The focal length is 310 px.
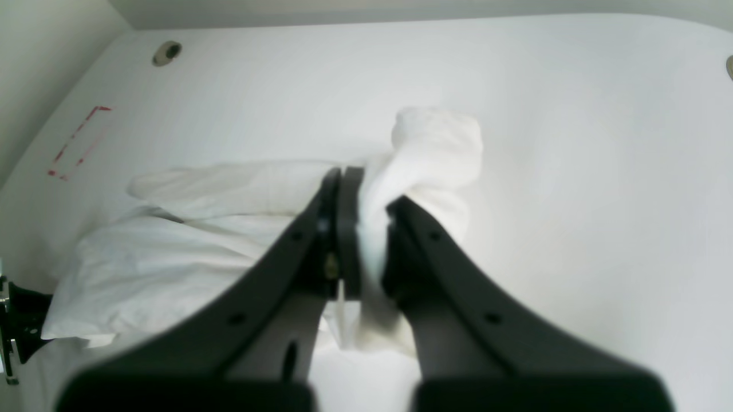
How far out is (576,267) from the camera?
284 millimetres

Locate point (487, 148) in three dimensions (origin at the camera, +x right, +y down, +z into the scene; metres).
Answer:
(0.140, -0.067, 0.364)

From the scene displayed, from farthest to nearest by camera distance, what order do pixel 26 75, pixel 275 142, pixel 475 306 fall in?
pixel 26 75
pixel 275 142
pixel 475 306

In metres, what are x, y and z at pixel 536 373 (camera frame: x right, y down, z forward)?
(0.025, 0.025, 0.046)

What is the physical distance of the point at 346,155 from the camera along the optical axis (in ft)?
1.34

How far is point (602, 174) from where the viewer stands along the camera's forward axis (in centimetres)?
31.8

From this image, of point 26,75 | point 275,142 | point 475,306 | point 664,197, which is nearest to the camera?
point 475,306

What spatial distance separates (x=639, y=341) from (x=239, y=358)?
1.057 ft

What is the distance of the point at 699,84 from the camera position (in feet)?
1.11

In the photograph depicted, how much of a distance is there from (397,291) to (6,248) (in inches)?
27.65

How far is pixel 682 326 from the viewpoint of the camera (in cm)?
24.6

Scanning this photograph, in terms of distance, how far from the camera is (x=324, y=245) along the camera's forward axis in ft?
0.31

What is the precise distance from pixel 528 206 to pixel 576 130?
0.372 ft

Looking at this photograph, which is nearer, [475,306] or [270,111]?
[475,306]

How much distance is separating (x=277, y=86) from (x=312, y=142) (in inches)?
6.00

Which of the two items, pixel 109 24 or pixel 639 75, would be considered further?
pixel 109 24

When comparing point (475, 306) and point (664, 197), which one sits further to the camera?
point (664, 197)

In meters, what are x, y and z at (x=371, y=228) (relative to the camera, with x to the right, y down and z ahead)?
(0.001, 0.006, 0.093)

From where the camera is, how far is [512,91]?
0.40 meters

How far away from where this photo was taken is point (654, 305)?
0.26m

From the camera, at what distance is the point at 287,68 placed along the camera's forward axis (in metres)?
0.53

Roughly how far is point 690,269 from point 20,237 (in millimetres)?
861

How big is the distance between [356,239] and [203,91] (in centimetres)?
58.8
